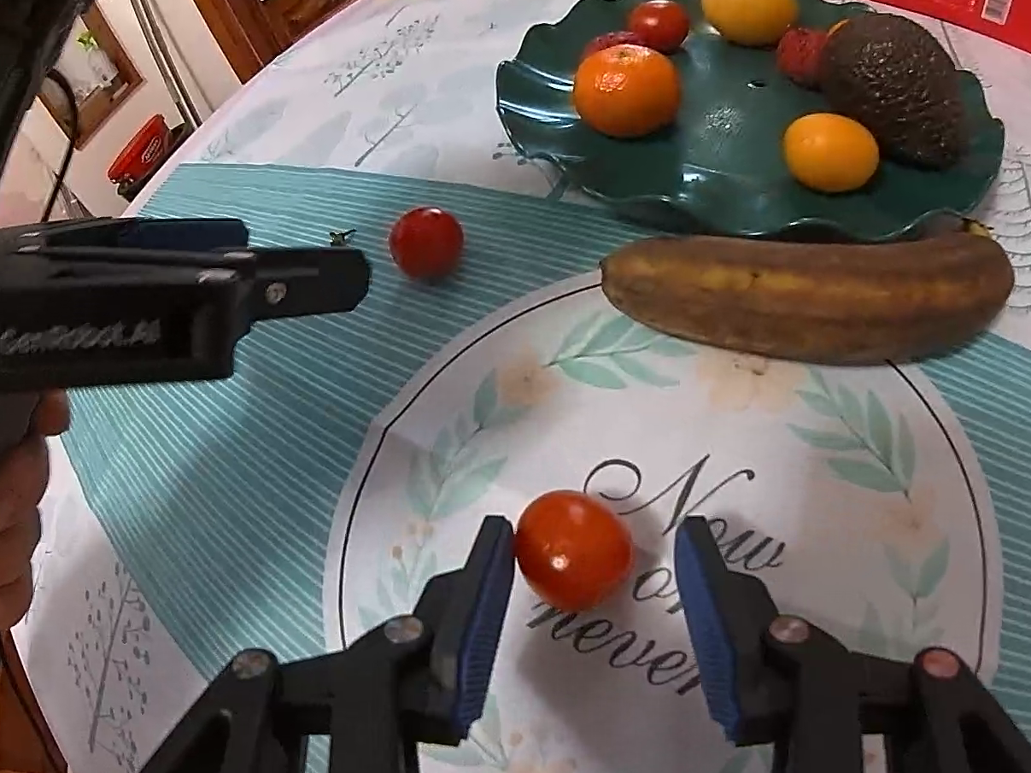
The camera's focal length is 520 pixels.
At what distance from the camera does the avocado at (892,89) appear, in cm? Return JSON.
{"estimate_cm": 14.9}
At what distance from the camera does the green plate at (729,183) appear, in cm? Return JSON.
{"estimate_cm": 18.3}
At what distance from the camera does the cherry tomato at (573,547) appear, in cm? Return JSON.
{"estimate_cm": 11.5}
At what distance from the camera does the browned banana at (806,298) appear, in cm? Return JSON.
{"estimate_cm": 12.7}
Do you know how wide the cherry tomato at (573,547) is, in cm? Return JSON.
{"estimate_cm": 3.0}
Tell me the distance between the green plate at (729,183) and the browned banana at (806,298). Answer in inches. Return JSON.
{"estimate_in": 3.1}
